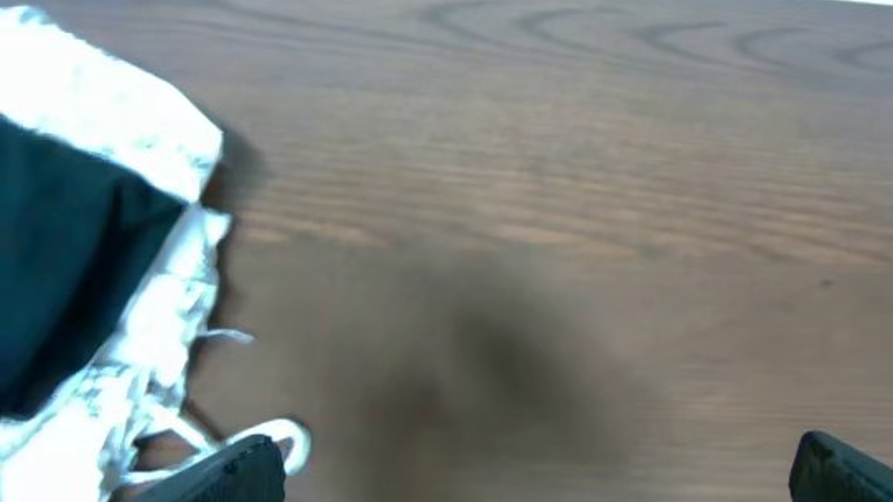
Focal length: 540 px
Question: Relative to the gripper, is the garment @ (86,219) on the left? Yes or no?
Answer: Yes.

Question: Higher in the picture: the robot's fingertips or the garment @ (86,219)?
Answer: The garment @ (86,219).

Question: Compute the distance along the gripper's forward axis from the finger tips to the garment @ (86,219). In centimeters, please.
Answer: 13.1 centimeters.

